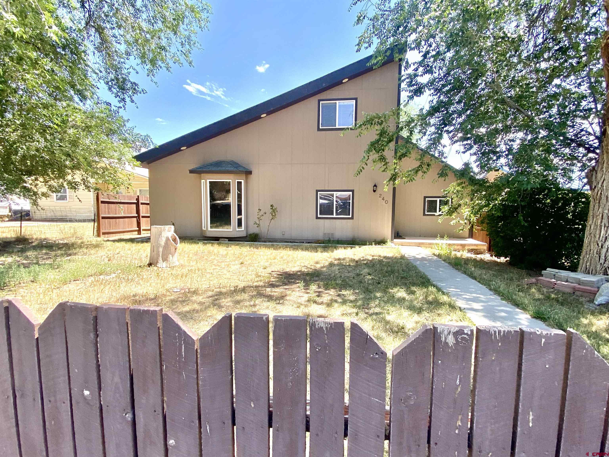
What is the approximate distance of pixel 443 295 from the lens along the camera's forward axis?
3.80m

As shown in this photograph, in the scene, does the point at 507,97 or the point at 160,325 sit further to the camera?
the point at 507,97

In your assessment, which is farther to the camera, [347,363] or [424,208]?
[424,208]

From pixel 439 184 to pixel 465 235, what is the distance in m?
2.26

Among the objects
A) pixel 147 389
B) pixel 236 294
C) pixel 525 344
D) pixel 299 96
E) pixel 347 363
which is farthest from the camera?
pixel 299 96

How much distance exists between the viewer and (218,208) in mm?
9516

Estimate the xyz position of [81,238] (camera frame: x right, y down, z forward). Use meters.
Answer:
(-8.04, 0.35, 9.45)

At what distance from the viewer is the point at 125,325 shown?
1032 millimetres

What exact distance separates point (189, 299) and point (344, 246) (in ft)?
19.1

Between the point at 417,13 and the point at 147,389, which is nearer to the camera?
the point at 147,389

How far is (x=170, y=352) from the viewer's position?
1005 millimetres

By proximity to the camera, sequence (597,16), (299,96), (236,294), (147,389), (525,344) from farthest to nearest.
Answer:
1. (299,96)
2. (597,16)
3. (236,294)
4. (147,389)
5. (525,344)

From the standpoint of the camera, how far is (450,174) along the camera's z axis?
1048cm

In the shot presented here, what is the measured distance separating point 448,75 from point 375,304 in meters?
5.56

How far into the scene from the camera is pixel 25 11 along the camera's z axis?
4125mm

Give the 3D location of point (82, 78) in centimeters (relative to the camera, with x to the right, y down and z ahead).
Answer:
(-563, -382, 664)

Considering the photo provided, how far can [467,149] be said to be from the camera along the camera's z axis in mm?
5758

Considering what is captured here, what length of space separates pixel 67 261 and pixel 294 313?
5.55 metres

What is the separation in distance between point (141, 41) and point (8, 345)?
1011cm

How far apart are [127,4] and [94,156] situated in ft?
15.6

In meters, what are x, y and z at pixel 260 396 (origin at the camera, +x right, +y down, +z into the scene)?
(-0.17, 0.63, 0.98)

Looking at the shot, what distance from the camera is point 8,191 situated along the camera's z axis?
6355mm

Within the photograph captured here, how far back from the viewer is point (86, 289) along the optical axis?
385 centimetres
